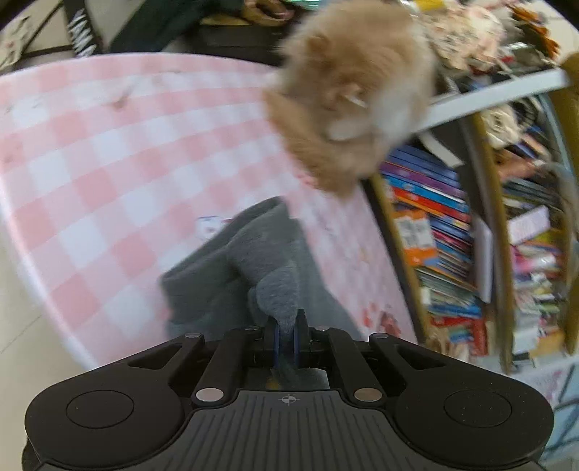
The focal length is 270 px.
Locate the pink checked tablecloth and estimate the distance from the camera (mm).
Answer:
[109,152], 144 mm

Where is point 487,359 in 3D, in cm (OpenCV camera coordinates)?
(75.7, 41.9, 76.9)

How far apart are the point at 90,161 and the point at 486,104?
2.066 feet

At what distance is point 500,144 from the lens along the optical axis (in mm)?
423

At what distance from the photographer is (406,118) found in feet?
1.161

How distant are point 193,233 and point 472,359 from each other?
1.035m

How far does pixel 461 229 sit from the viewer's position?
0.618 m

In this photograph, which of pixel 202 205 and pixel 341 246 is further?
pixel 341 246

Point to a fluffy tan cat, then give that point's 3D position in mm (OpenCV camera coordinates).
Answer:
(347, 98), at (77, -203, 315)

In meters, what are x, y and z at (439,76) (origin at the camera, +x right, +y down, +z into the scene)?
(0.349, -0.404, 0.461)

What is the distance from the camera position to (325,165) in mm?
397

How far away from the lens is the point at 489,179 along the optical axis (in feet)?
1.668

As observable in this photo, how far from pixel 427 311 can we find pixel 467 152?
0.498m

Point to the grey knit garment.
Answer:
[239, 275]

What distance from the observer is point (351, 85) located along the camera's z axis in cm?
29.5

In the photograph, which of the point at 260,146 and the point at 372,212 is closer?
the point at 260,146

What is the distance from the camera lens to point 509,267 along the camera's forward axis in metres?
0.538

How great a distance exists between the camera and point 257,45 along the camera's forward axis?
12.54 inches

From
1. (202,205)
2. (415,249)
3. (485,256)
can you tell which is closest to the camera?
(202,205)

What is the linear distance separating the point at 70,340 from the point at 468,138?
0.783m
